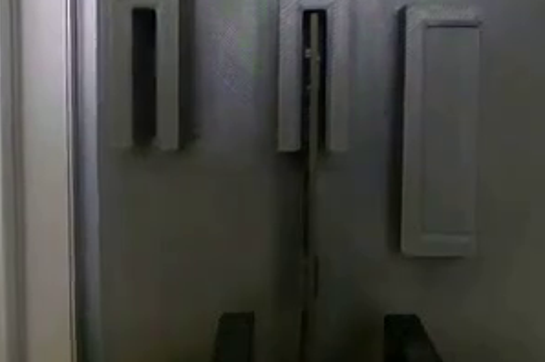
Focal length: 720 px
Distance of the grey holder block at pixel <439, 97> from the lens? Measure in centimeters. 16.5 centimeters.
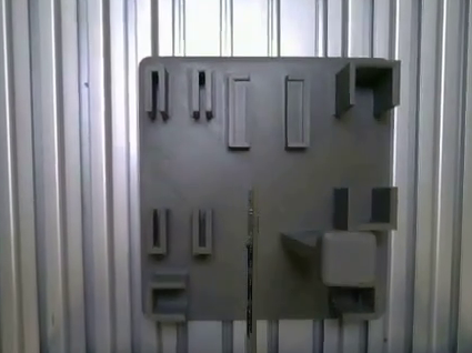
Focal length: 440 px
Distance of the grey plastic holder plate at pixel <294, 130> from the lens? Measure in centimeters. 35.1 centimeters.
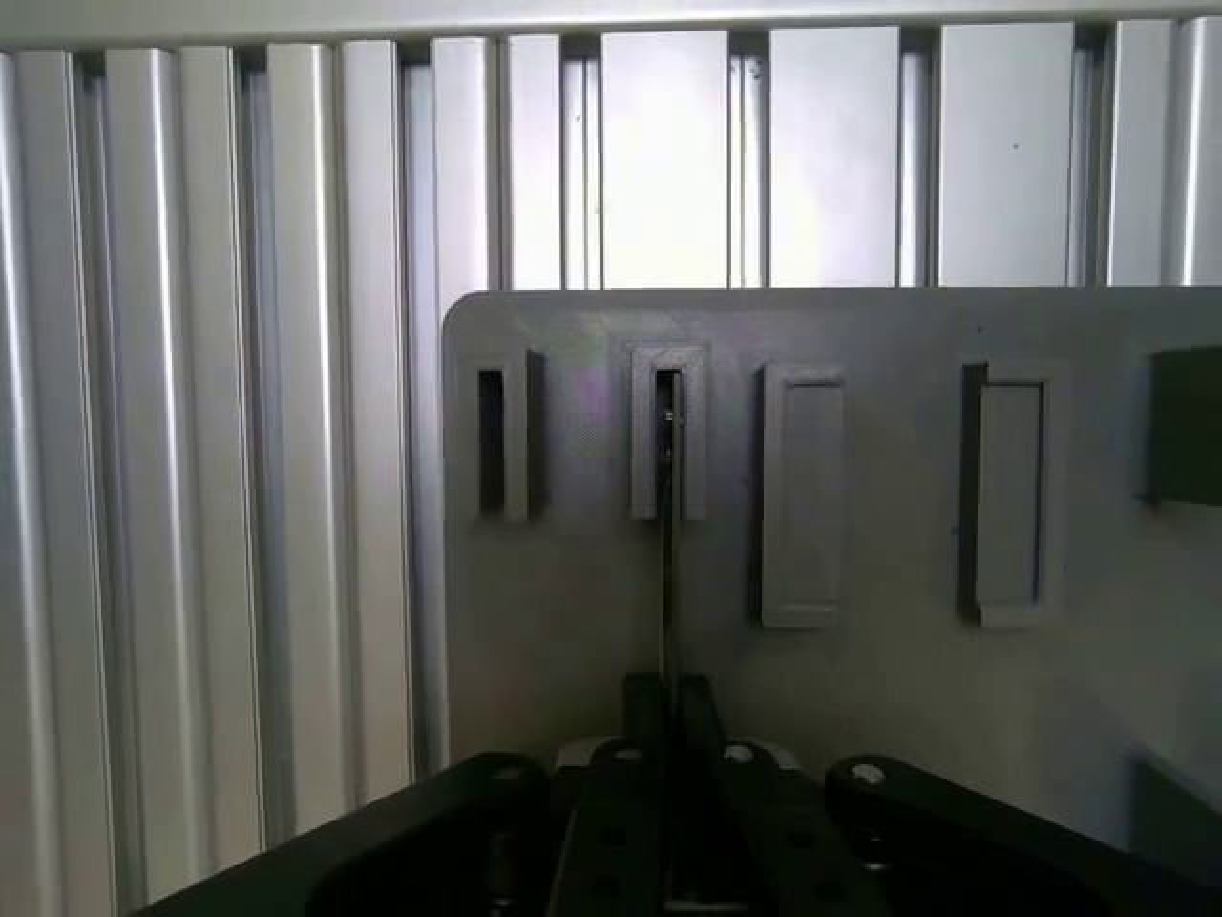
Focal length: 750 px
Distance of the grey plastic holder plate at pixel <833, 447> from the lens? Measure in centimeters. 16.5 centimeters.
